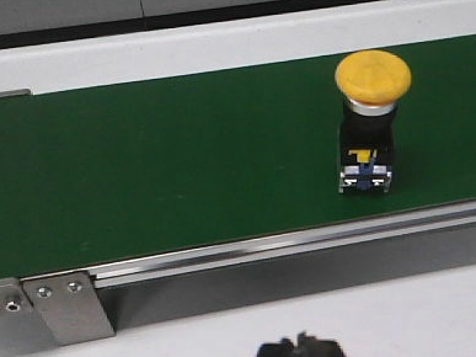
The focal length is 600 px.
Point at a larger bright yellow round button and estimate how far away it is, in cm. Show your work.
Position in the image: (372, 76)
Edges: (336, 76), (410, 76)
Size in the image = 410 - 336 = 74 px
Physical size ≈ 3.8 cm
Distance = focal length · physical size / size in the image = 600 · 3.8 / 74 = 30.8 cm
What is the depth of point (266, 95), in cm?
40.6
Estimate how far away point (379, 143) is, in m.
0.33
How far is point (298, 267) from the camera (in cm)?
40.6
